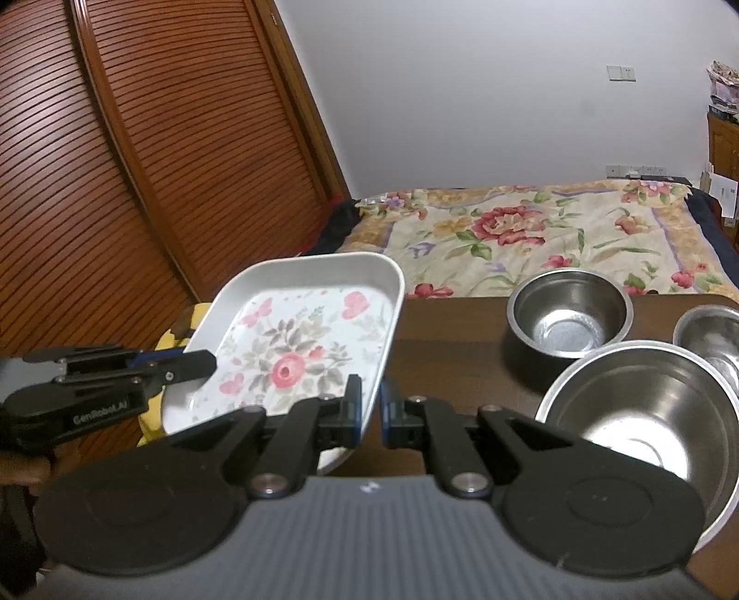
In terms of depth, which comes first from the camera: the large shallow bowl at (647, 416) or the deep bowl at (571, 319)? large shallow bowl
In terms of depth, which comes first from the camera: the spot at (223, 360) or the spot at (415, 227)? spot at (223, 360)
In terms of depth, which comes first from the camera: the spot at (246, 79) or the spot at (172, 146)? spot at (172, 146)
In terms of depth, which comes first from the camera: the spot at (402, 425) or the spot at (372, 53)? spot at (402, 425)
